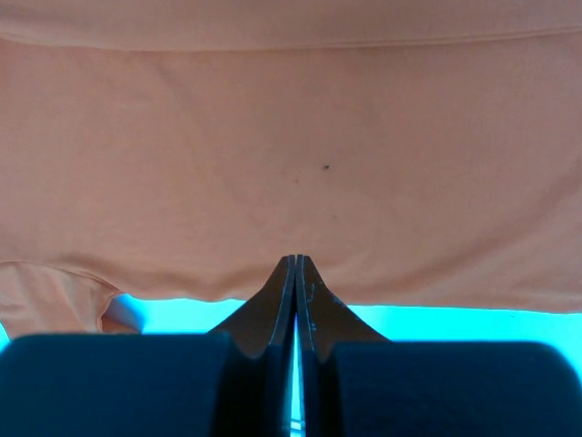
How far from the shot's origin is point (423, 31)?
0.209 m

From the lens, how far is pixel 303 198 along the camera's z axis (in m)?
0.270

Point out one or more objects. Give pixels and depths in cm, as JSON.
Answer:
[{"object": "shirt", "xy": [298, 141], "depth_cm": 25.1}]

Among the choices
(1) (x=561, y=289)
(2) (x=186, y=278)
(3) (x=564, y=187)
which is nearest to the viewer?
(3) (x=564, y=187)

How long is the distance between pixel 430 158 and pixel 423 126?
0.021m

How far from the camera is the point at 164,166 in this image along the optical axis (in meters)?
0.278

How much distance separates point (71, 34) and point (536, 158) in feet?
0.951

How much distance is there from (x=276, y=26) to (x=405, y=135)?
0.319 ft

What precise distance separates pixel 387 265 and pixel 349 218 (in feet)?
0.152

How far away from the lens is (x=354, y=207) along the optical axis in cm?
26.7

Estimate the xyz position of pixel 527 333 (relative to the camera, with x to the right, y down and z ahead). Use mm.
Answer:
(177, 86, 292)

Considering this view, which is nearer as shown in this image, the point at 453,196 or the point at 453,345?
the point at 453,345

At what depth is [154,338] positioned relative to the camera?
1.32 inches

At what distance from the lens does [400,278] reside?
0.287 metres

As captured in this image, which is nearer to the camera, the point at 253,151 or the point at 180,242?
the point at 253,151

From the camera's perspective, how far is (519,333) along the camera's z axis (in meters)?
0.294

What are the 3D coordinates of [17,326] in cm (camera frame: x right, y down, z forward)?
(-27.4, 10.8, 40.2)

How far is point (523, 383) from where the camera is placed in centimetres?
3.0
